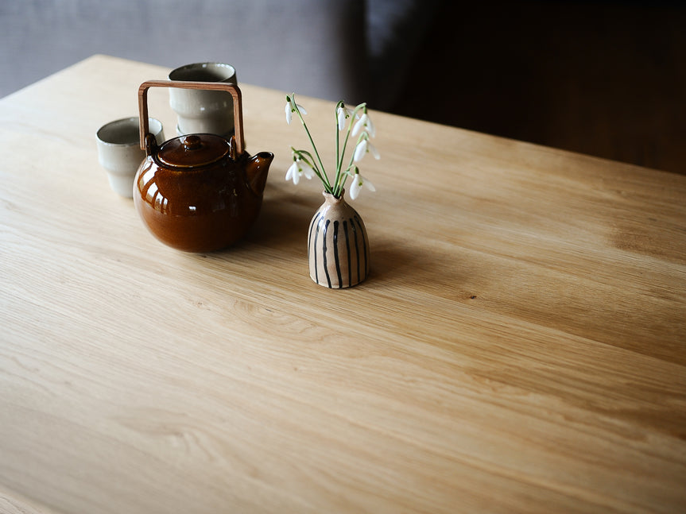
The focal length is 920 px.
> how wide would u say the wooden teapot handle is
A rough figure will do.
108 millimeters or so.
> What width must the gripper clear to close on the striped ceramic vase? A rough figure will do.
Close to 61 millimeters.
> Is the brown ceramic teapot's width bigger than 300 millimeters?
No
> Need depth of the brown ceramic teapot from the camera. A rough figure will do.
936 millimeters, roughly.
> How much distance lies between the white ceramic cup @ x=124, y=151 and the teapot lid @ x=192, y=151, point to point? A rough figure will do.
~130 millimeters
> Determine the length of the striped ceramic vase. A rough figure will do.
around 93 millimeters
